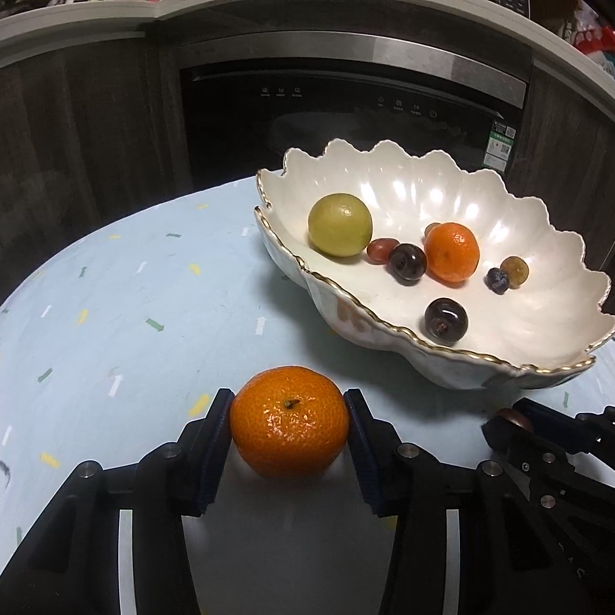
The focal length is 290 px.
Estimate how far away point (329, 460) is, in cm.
9.4
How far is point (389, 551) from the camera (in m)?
0.093
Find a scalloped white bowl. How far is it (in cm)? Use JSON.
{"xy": [532, 336], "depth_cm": 15.6}
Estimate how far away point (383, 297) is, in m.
0.188
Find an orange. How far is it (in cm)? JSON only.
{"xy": [287, 419], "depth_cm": 9.1}
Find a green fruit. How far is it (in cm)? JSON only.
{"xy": [340, 225], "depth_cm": 18.6}
